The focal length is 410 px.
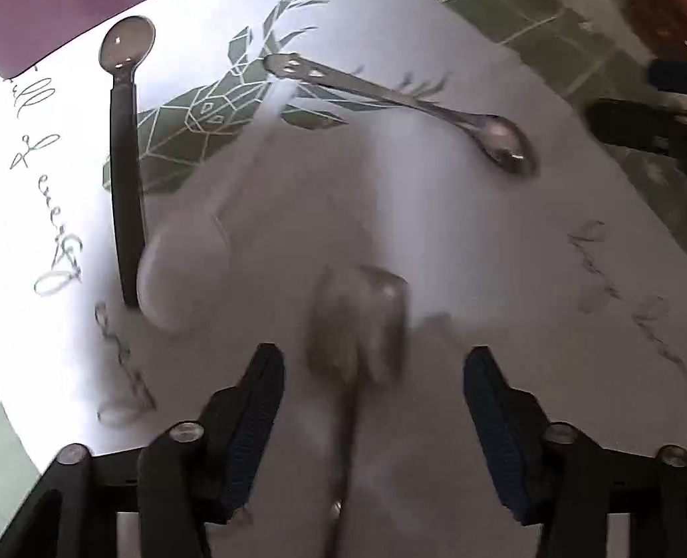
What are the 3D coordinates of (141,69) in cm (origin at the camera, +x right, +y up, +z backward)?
(-10.2, 10.0, -16.5)

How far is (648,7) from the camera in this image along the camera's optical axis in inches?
7.92

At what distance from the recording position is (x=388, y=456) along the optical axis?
0.134m

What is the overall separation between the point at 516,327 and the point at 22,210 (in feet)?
0.720

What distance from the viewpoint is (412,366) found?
5.62 inches

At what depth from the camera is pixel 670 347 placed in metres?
0.153

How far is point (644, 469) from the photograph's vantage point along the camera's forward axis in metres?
0.064

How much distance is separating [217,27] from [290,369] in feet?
0.561

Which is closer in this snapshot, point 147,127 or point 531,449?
point 531,449

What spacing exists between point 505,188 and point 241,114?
0.120 metres

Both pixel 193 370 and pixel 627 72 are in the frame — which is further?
pixel 627 72

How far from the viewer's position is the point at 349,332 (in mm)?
144

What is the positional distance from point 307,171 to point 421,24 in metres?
0.116

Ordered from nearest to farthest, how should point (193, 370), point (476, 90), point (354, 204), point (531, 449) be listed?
1. point (531, 449)
2. point (193, 370)
3. point (354, 204)
4. point (476, 90)

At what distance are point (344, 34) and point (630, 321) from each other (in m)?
0.199

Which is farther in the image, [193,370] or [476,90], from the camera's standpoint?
[476,90]

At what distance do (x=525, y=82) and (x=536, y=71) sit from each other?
0.014m

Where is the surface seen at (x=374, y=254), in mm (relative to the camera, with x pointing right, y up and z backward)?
(11, 9, -152)

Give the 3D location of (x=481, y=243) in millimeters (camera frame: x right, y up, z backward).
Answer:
(56, 14, -158)

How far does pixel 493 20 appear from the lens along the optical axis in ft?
0.646

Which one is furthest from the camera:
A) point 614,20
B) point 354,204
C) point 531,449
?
point 614,20

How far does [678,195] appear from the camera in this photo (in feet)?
0.583

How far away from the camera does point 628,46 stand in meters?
0.216
